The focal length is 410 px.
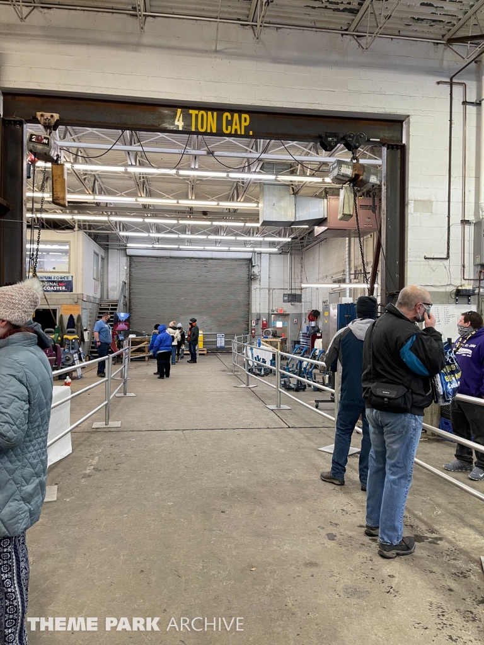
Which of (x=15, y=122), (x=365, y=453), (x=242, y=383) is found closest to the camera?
(x=365, y=453)

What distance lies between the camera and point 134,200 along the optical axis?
12.0 metres

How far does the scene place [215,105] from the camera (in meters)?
5.49

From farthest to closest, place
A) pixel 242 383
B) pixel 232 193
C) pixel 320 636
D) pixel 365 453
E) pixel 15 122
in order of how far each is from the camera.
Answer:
pixel 232 193 → pixel 242 383 → pixel 15 122 → pixel 365 453 → pixel 320 636

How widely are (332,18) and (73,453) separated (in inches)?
258

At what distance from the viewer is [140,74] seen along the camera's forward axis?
5.31 metres

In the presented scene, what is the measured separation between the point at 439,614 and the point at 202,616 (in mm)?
1277

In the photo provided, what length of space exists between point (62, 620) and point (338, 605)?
4.86 feet

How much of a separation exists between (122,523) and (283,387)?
699cm

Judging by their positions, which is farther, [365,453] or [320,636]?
[365,453]

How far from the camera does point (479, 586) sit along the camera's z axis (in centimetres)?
246

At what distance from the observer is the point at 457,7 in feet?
17.5

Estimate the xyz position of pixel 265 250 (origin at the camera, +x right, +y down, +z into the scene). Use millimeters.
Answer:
(1061, -3328, 18828)

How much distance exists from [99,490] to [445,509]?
308 centimetres

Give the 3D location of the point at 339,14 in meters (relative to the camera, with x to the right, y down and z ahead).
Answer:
(1.31, -4.11, 5.45)

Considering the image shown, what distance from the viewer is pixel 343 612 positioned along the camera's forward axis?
220cm

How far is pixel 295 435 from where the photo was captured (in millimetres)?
5660

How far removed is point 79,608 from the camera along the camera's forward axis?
2225 millimetres

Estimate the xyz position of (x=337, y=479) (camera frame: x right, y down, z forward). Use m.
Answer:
(0.93, 1.53, 3.96)

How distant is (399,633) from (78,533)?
88.1 inches

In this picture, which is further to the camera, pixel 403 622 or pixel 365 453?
pixel 365 453

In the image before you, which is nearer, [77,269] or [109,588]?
[109,588]

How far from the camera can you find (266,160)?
10.0 m
